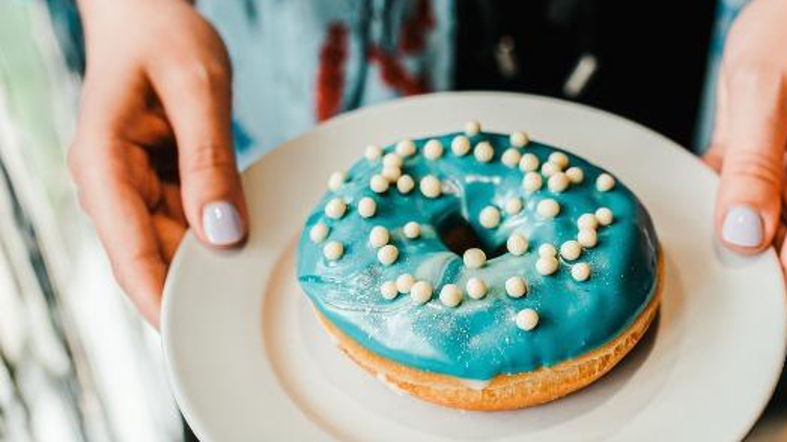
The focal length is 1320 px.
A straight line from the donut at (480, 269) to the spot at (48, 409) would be 8.4 inches long.
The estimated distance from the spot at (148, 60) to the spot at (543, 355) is 5.8 inches.
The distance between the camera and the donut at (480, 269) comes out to 14.1 inches.
